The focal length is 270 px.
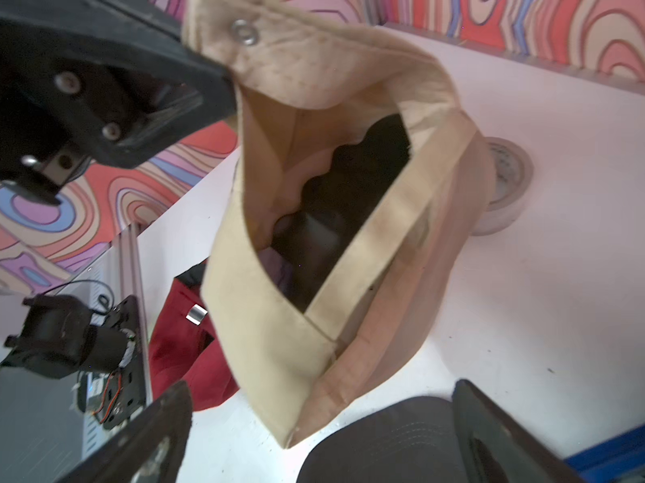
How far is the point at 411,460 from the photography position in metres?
0.231

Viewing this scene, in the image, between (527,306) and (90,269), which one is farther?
(90,269)

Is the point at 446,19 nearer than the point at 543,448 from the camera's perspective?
No

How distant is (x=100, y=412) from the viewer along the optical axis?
40.1 cm

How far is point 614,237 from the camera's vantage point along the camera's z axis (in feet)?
0.855

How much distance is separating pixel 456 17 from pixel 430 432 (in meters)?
0.597

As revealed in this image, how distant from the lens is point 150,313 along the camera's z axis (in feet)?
1.566

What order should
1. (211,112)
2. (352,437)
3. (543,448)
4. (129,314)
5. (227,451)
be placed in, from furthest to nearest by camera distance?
1. (129,314)
2. (227,451)
3. (352,437)
4. (211,112)
5. (543,448)

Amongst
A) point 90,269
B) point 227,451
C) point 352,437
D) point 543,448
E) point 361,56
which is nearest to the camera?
point 543,448

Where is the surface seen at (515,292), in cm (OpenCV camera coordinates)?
(19.5, 4.8, 27.2)

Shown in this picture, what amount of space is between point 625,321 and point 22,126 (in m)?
0.417

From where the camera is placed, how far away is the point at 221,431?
1.073 feet

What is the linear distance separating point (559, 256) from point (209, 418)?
433 mm

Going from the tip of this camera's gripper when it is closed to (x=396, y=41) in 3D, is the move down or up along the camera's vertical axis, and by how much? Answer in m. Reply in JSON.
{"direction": "up", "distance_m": 0.113}

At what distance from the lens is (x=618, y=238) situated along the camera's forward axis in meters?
0.259

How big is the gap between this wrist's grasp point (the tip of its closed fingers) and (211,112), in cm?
11.0

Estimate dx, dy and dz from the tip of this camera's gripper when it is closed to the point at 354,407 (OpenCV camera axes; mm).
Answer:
(32, 110, 187)

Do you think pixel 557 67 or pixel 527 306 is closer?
pixel 527 306

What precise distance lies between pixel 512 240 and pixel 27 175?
38.3cm

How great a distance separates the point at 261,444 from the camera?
0.302 meters

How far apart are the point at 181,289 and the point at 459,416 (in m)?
0.366

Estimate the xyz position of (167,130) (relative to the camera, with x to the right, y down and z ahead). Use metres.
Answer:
(-0.068, -0.046, 0.120)

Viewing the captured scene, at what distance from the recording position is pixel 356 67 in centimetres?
9.3

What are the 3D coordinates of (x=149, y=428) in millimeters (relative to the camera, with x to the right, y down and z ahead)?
(-44, 45, 70)

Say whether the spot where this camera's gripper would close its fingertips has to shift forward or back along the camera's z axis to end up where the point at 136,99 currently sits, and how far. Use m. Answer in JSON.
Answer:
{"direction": "forward", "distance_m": 0.034}

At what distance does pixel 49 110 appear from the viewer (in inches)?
4.57

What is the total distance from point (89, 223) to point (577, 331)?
83.4 centimetres
